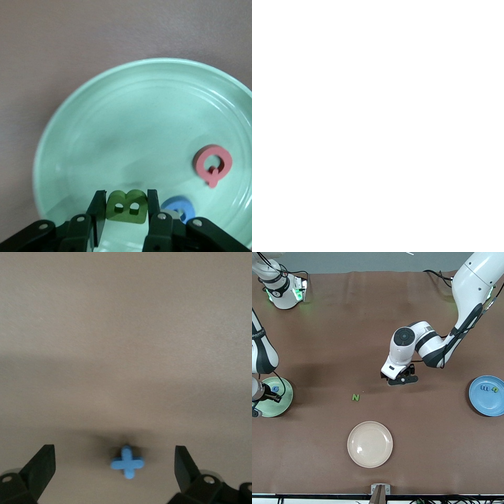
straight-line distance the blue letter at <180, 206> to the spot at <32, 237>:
12.6 cm
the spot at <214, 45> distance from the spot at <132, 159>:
11.6 cm
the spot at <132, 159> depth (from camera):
17.9 cm
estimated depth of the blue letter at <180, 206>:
18.2 cm
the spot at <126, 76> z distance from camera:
15.0 cm
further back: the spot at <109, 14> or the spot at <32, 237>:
the spot at <109, 14>
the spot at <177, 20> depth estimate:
15.5 cm
